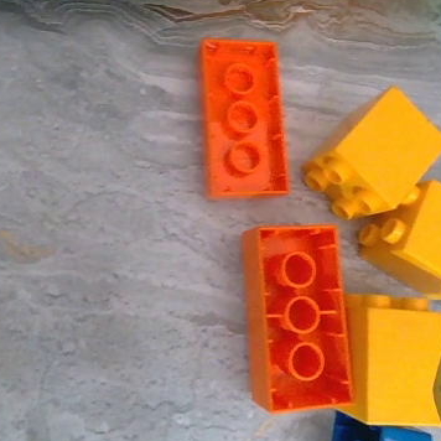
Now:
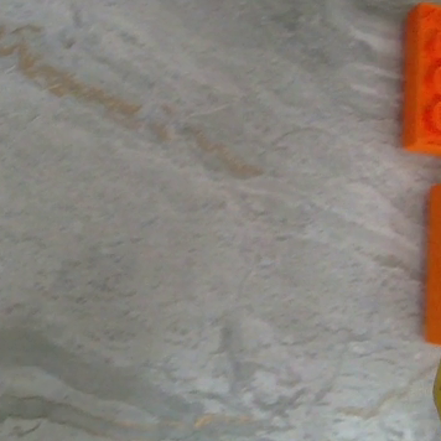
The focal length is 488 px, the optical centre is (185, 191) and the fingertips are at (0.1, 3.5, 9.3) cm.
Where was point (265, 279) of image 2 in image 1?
[70, 367]
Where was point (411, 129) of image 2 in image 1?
[210, 177]
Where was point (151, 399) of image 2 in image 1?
out of view
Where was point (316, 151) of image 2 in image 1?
[113, 216]
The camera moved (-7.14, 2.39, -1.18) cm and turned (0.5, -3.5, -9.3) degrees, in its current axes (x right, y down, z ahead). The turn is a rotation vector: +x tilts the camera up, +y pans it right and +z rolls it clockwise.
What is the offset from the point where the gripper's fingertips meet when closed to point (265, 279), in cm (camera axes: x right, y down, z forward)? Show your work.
Same point in image 1: (70, 367)
Lens distortion: small
With the camera's turn undone = (70, 367) rotated by (-0.5, 3.5, 9.3) degrees = (74, 351)
Shift in x = 74 - 265 = -191 px
Pixels from centre = 74 - 185 = -111 px
Depth = (focal length * move right - pixels from centre * move ahead) / shift = (488 * (-7.14) - (-111) * (-1.18)) / (-191) = (-3484.32 - 130.98) / (-191) = -3615.3 / (-191) = 18.9 cm
Right of the camera = (x - centre x) * depth / focal length = (265 - 185) * 18.9 / 488 = 3.1 cm
Down from the camera = (y - centre y) * depth / focal length = (279 - 191) * 18.9 / 488 = 3.4 cm
Offset = (right, down, depth) - fingertips = (3.1, 3.4, 18.9) - (0.1, 3.5, 9.3) = (3.0, -0.1, 9.6) cm
Between the fingers? no
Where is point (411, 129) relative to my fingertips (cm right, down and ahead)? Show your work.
Same point in image 1: (210, 177)
Lens distortion: small
With the camera's turn undone = (210, 177) rotated by (-0.5, 3.5, 9.3) degrees = (241, 188)
Shift in x = 241 - 411 = -170 px
Pixels from centre = 241 - 185 = 56 px
Depth = (focal length * move right - pixels from centre * move ahead) / shift = (488 * (-7.14) - 56 * (-1.18)) / (-170) = (-3484.32 - (-66.08)) / (-170) = -3418.24 / (-170) = 20.1 cm
Right of the camera = (x - centre x) * depth / focal length = (411 - 185) * 20.1 / 488 = 9.3 cm
Down from the camera = (y - centre y) * depth / focal length = (129 - 191) * 20.1 / 488 = -2.6 cm
Offset = (right, down, depth) - fingertips = (9.3, -2.6, 20.1) - (0.1, 3.5, 9.3) = (9.2, -6.1, 10.8) cm
Between the fingers? no
